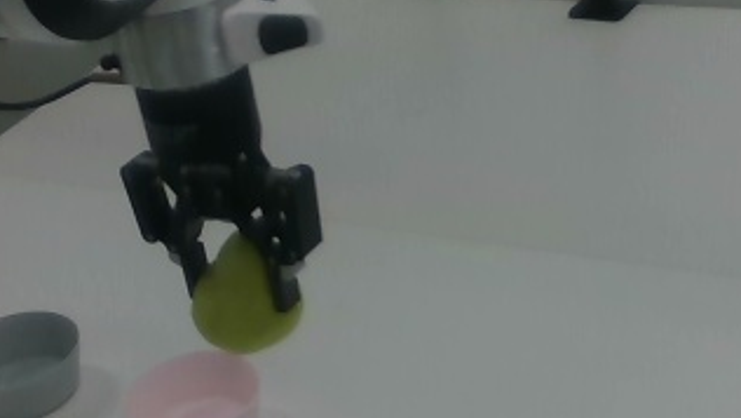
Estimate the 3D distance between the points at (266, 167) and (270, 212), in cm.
3.7
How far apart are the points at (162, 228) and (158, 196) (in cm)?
2.3
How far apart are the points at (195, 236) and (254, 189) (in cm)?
9.0
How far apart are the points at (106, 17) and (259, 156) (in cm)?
16.8
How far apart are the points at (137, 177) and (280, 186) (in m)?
0.117
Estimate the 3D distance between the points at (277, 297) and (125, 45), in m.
0.199
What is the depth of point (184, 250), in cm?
98.6
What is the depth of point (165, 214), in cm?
100.0
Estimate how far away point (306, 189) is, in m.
0.922
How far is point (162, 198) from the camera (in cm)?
98.9
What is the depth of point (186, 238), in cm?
97.7
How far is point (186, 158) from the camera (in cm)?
90.1
